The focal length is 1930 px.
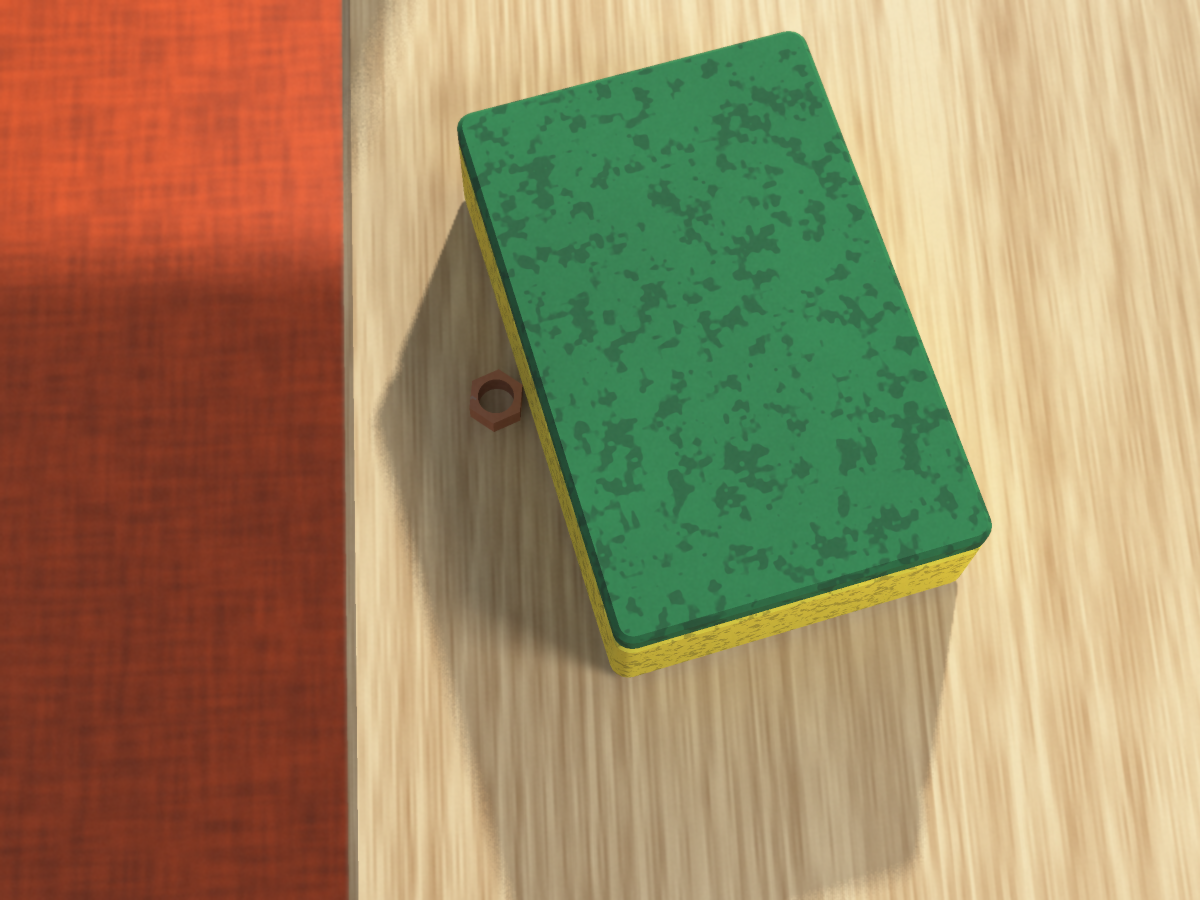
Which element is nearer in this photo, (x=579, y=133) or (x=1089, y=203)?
(x=579, y=133)

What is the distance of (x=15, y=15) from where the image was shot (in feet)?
3.912

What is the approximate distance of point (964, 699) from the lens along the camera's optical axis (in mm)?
355

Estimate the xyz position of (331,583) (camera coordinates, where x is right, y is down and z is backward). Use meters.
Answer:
(-0.150, 0.074, -1.077)

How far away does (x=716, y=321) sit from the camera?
347 millimetres

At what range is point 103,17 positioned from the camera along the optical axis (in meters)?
1.193

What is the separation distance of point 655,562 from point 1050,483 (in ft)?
0.282

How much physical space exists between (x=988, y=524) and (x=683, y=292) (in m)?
0.068

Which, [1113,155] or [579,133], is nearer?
[579,133]

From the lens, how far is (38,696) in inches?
41.46

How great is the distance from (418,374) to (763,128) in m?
0.081

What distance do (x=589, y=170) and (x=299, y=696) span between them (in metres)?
0.741

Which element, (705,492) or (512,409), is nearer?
(705,492)

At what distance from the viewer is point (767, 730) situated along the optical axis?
353 millimetres

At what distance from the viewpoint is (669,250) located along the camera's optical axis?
35.2 centimetres

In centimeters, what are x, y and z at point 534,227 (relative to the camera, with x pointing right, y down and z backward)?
(-1.2, -4.1, -35.3)

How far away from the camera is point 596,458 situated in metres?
0.338

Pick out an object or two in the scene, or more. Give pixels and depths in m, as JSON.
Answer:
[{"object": "sponge", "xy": [716, 353], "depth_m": 0.345}]
